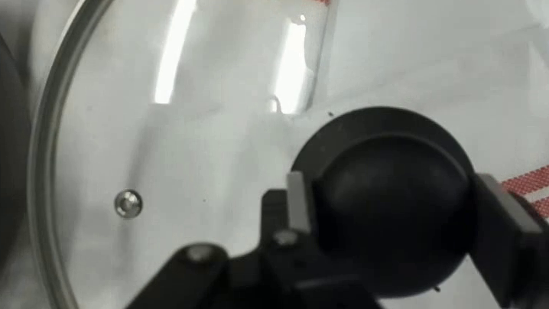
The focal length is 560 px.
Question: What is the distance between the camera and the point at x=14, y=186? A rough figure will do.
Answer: It's about 10 inches away.

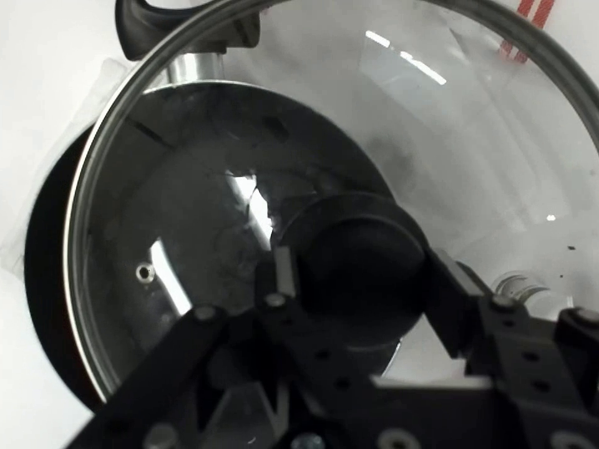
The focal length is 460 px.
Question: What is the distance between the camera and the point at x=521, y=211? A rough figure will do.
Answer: It's about 15 inches away.

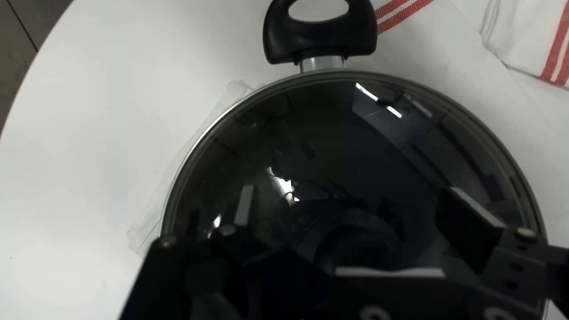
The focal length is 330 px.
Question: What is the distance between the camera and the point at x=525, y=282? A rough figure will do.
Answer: It's about 3 inches away.

